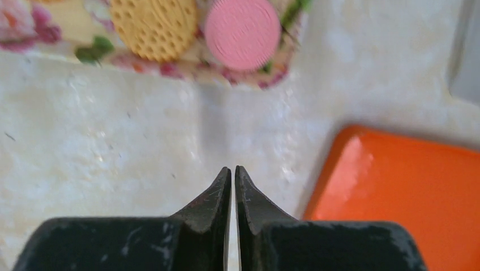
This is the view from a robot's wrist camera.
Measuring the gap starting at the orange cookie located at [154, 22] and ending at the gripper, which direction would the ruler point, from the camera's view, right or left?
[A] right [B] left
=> A
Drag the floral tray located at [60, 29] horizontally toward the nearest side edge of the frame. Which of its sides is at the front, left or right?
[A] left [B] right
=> A
